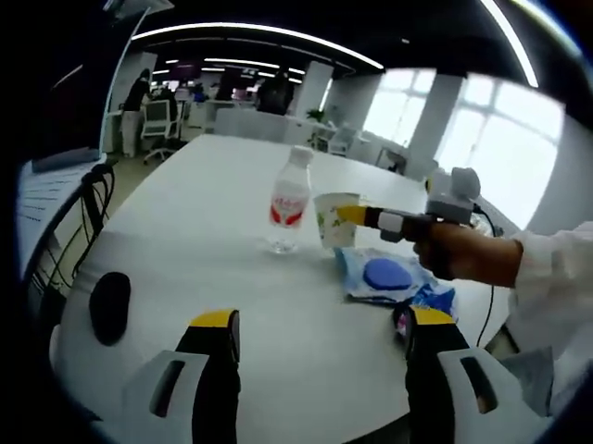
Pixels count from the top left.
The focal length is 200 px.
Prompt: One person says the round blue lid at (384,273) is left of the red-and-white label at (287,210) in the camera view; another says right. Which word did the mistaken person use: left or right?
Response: left

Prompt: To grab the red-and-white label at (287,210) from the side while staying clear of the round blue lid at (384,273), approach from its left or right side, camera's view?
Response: left

